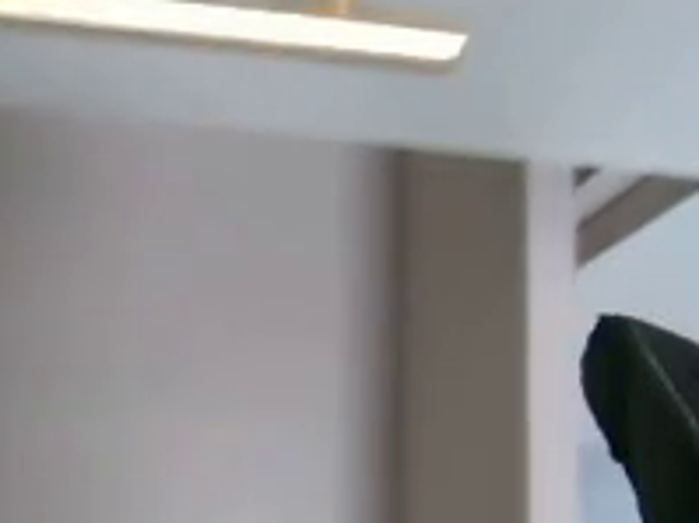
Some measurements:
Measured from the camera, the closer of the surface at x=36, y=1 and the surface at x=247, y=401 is the surface at x=36, y=1.
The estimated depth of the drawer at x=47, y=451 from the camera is 50.3 centimetres.
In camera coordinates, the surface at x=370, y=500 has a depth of 52.4 centimetres.
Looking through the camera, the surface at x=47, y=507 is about 49.9 centimetres away.
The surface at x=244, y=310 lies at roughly 52.7 centimetres from the camera.
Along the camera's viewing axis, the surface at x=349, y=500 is 52.4 centimetres out.
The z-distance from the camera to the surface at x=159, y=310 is 51.7 centimetres.
